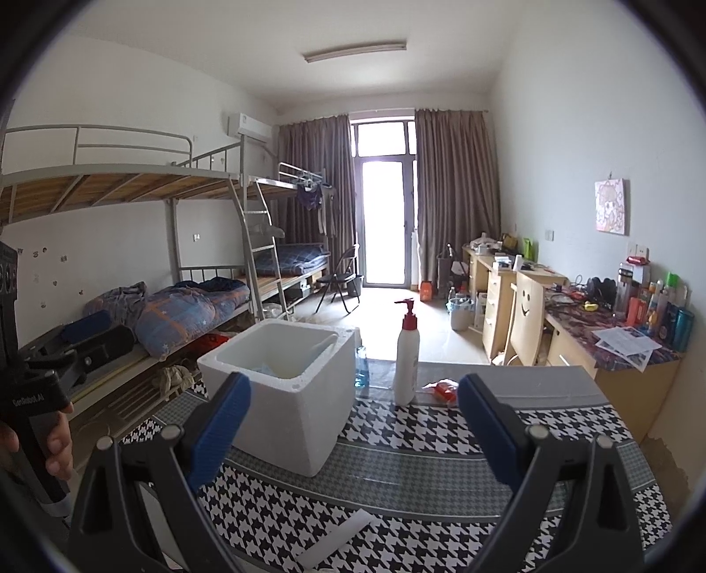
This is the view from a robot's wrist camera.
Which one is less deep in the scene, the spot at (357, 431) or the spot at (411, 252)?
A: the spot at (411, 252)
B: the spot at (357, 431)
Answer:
B
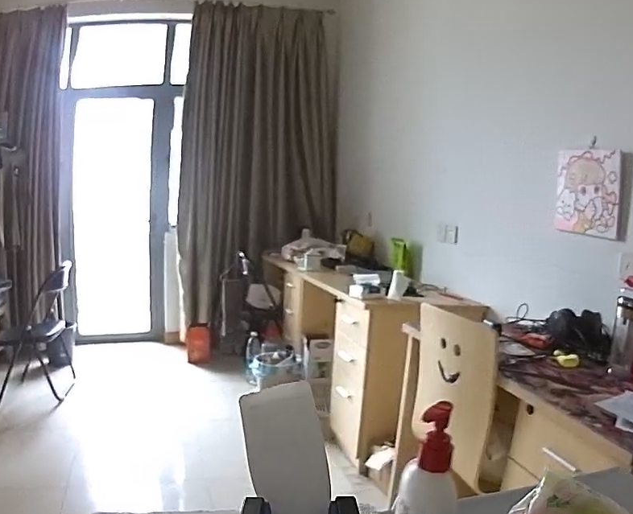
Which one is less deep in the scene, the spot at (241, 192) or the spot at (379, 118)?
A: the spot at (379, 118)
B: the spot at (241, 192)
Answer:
A
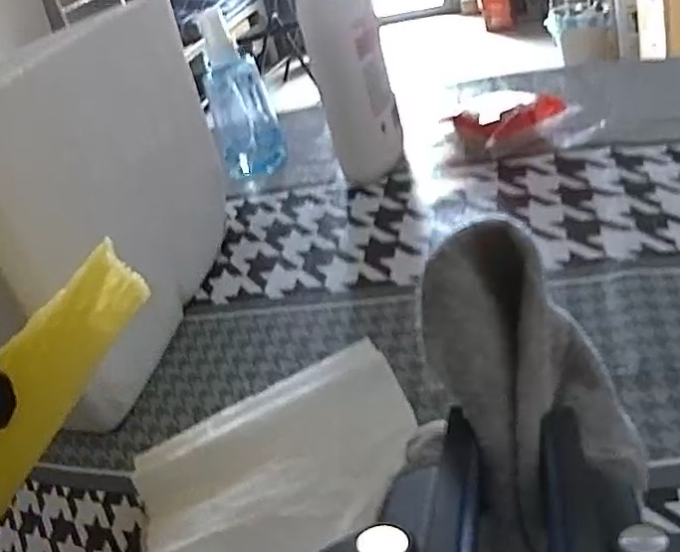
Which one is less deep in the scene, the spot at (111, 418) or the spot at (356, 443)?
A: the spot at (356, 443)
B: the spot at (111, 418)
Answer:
A
